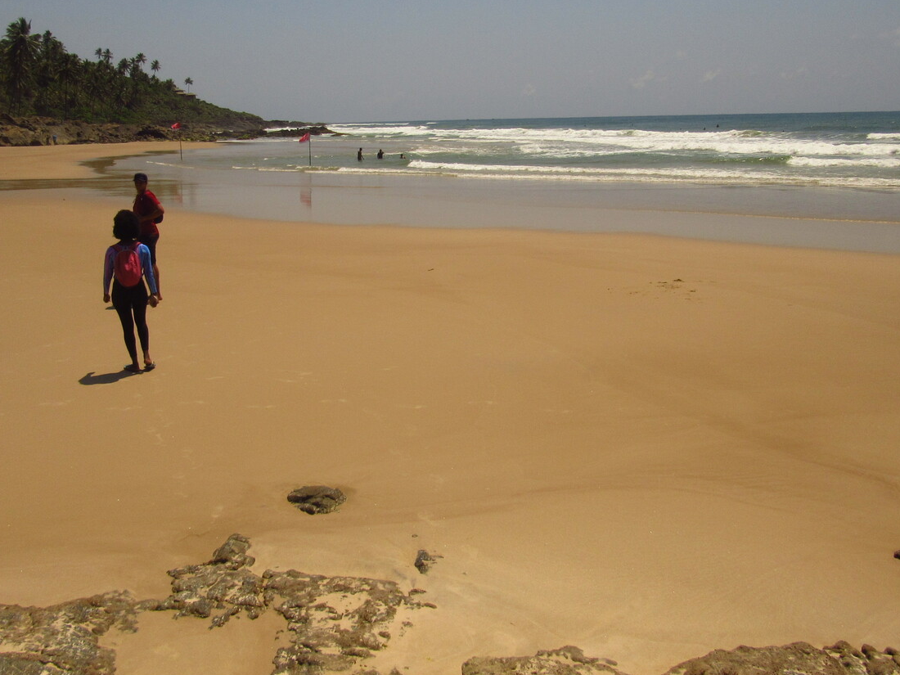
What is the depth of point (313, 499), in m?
4.09
